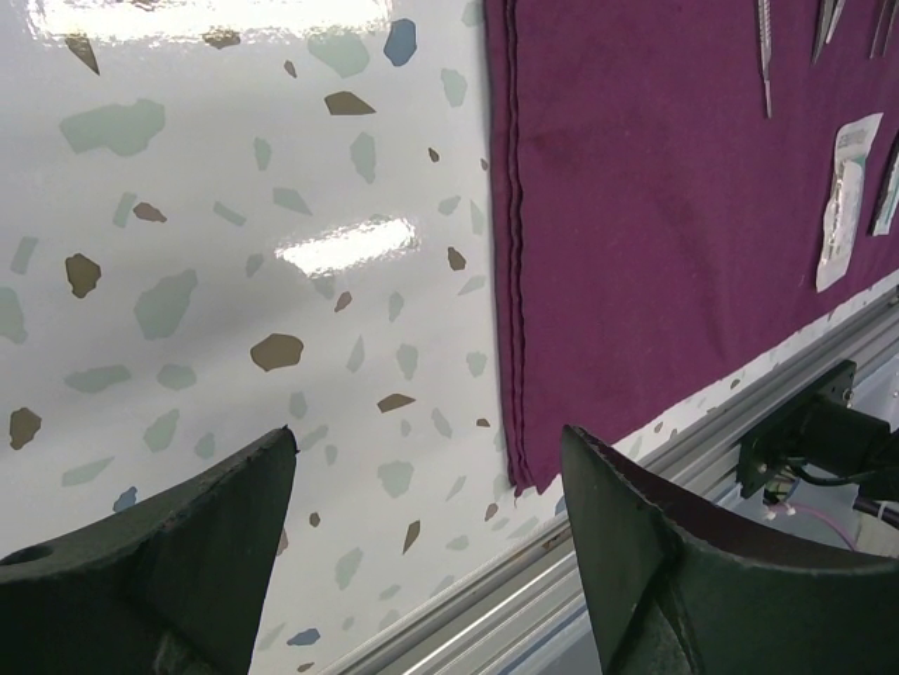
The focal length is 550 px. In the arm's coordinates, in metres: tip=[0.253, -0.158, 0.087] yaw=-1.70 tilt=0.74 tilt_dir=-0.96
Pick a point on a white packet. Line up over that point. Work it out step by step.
White packet: pixel (853, 144)
Where the gripper would land: (320, 346)
Offset right in the image ≈ 0.429 m
Offset up in the image ≈ 0.072 m
Image right, in the arm's axes = (cos(yaw), sin(yaw)) = (cos(-1.70), sin(-1.70)) = (-0.129, -0.992)
Image up, in the arm's axes = (-sin(yaw), cos(yaw)) = (0.992, -0.129)
Move = offset right * image right + offset up * image up = 0.429 * (-0.129, -0.992) + 0.072 * (0.992, -0.129) = (0.016, -0.435) m
Target = tip + move = (0.253, -0.158) + (0.016, -0.435) = (0.269, -0.593) m
Distance to move = sqrt(0.016^2 + (-0.435)^2) = 0.435 m
Lined up before the move (within 0.02 m)? 0.435 >= 0.02, so no
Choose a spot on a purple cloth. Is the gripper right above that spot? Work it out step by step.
Purple cloth: pixel (656, 207)
Where the gripper would land: (320, 346)
Offset right in the image ≈ 0.190 m
Offset up in the image ≈ 0.040 m
Image right, in the arm's axes = (cos(yaw), sin(yaw)) = (cos(-1.70), sin(-1.70)) = (-0.129, -0.992)
Image up, in the arm's axes = (-sin(yaw), cos(yaw)) = (0.992, -0.129)
Move = offset right * image right + offset up * image up = 0.190 * (-0.129, -0.992) + 0.040 * (0.992, -0.129) = (0.015, -0.194) m
Target = tip + move = (0.253, -0.158) + (0.015, -0.194) = (0.268, -0.352) m
Distance to move = sqrt(0.015^2 + (-0.194)^2) = 0.195 m
Lined up (within 0.02 m)? 0.195 >= 0.02, so no
